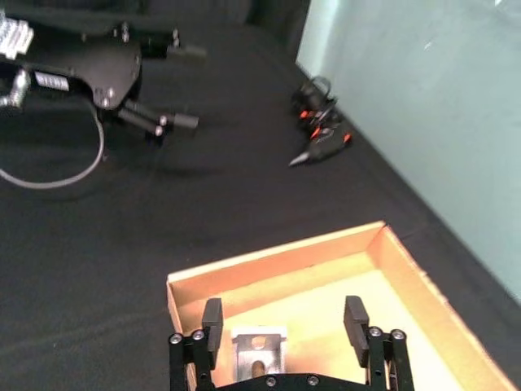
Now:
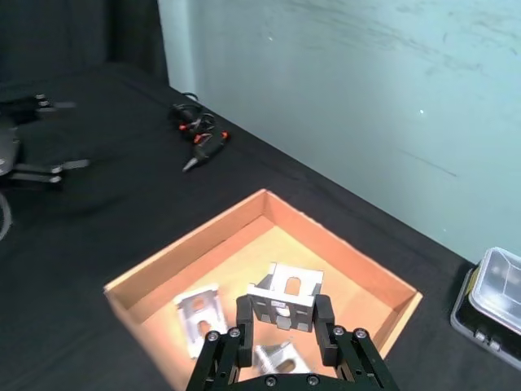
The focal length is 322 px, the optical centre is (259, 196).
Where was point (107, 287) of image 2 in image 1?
[169, 278]
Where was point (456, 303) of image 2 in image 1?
out of view
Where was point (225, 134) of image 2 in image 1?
[346, 138]
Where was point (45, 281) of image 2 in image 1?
[112, 235]
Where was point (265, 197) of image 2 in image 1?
[380, 233]
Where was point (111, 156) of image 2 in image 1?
[219, 121]
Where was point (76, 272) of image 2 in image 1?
[145, 238]
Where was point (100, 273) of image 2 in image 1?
[169, 247]
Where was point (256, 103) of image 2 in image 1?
[380, 112]
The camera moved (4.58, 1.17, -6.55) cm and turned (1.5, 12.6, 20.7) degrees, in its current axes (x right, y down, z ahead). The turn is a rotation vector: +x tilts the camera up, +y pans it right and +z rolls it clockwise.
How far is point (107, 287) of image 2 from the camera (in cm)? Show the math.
Match in image 1: (169, 278)
Lens distortion: small
Corrected for the turn = (169, 278) rotated by (-1.5, -12.6, -20.7) degrees = (128, 336)
Disparity in y = 336 − 287 = 49 px
Pixels from centre = 336 − 196 = 140 px
Depth = (focal length × move down − pixels from centre × move ahead) / disparity = (322 × 1.17 − 140 × (-6.55)) / 49 = (376.74 − (-917)) / 49 = 1293.74 / 49 = 26.4 cm
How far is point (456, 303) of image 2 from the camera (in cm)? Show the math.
Match in image 1: out of view, so can't triangulate
Estimated depth ≈ 33.2 cm
